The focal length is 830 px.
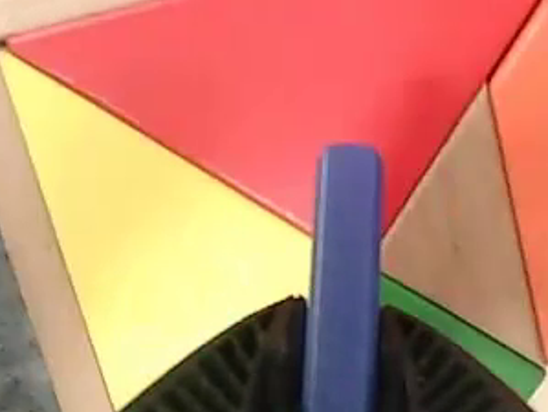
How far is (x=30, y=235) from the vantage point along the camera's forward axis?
153 millimetres

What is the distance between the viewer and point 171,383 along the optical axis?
0.105 m

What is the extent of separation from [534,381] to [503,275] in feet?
0.064

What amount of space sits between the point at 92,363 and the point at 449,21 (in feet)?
0.288

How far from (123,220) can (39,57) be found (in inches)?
1.20

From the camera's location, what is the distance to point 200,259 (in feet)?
0.479

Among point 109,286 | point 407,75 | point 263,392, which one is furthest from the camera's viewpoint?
point 109,286

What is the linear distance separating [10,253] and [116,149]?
0.029 metres

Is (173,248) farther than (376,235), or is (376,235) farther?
(173,248)

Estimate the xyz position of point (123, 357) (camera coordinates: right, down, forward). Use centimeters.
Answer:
(-2.7, 2.7, 15.4)

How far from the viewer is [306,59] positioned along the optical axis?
13.3 centimetres

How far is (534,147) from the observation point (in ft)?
0.418

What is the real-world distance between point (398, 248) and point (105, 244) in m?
0.051

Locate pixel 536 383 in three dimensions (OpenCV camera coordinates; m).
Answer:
(0.044, 0.030, 0.137)

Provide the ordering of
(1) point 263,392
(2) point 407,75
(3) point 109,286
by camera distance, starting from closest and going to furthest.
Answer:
(1) point 263,392, (2) point 407,75, (3) point 109,286

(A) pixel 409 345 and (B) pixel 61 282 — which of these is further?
(B) pixel 61 282

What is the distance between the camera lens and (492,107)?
128 millimetres

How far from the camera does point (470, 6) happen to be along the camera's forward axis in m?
0.125

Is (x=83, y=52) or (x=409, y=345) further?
(x=83, y=52)

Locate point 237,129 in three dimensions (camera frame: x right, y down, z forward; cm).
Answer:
(-0.6, -1.3, 13.9)

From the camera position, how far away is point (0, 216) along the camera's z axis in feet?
0.504

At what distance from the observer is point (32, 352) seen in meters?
0.167
